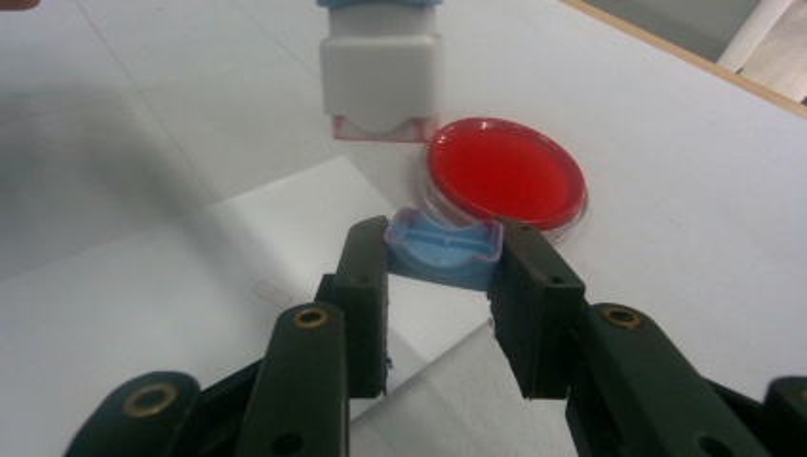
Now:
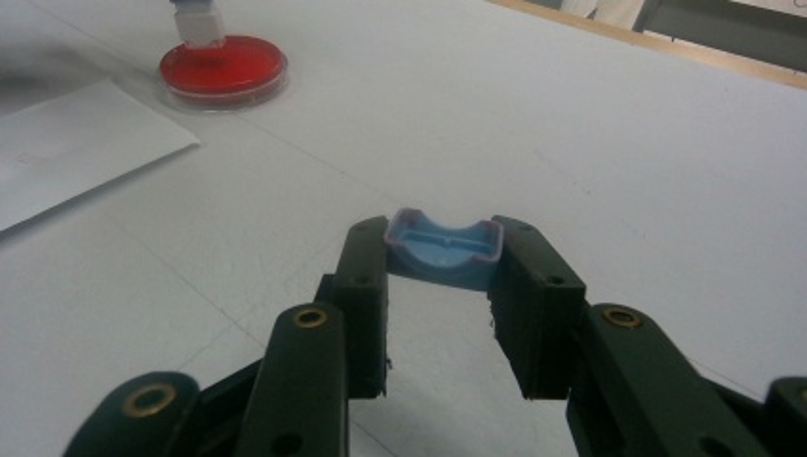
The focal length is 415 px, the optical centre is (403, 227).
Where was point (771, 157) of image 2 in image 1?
out of view
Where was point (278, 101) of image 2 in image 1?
[572, 242]
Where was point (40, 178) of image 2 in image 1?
hidden
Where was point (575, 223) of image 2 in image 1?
out of view
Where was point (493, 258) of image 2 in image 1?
on the gripper
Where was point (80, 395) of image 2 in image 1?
out of view
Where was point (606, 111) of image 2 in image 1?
out of view
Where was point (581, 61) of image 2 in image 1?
out of view
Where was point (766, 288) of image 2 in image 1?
out of view
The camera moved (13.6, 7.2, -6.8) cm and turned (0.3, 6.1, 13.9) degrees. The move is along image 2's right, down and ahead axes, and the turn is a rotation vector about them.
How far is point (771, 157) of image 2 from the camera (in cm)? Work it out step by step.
In image 1: out of view, so can't triangulate
Estimated depth: about 25.2 cm
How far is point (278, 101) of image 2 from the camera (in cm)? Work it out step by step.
In image 1: (572, 242)
Lens distortion: small
Corrected for the turn = (572, 242) rotated by (-0.3, -6.1, -13.9) degrees = (522, 209)
Shift in x = 522 - 278 = 244 px
Pixels from centre = 522 - 403 = 119 px
Depth = (focal length * move right - pixels from centre * move ahead) / shift = (415 * 13.6 - 119 * (-6.8)) / 244 = (5644 - (-809.2)) / 244 = 6453.2 / 244 = 26.4 cm
